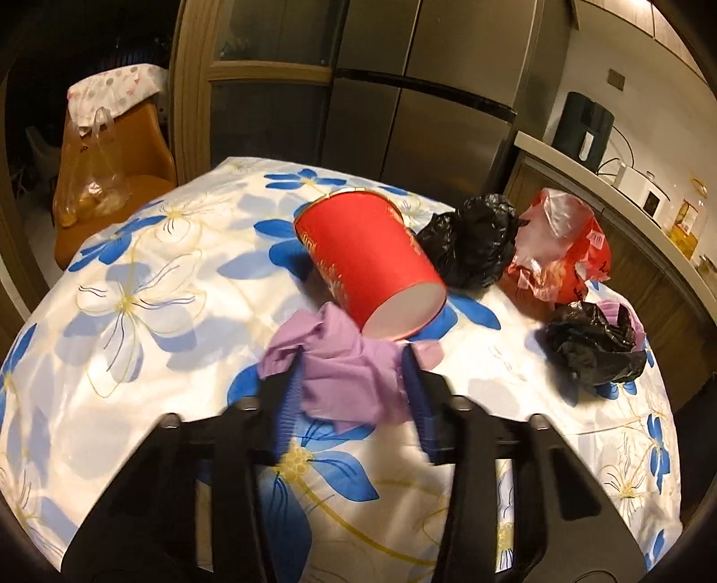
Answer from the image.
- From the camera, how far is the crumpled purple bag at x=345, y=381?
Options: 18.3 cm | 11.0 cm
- 11.0 cm
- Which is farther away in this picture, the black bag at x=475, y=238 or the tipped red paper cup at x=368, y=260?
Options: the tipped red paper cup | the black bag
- the black bag
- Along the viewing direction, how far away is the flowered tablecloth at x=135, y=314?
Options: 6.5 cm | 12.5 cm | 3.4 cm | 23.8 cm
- 12.5 cm
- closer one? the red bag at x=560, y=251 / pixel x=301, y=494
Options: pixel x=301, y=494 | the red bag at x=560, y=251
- pixel x=301, y=494
